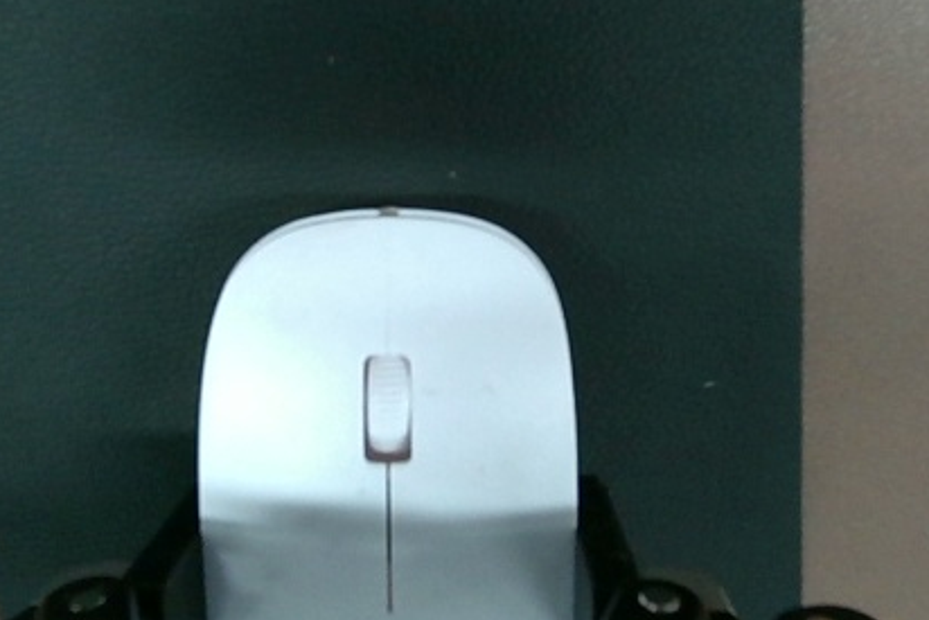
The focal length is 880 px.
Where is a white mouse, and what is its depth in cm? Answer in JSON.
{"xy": [388, 472], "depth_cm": 12.7}
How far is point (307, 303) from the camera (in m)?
0.128
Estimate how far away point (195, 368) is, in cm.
16.1
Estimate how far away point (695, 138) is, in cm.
16.1
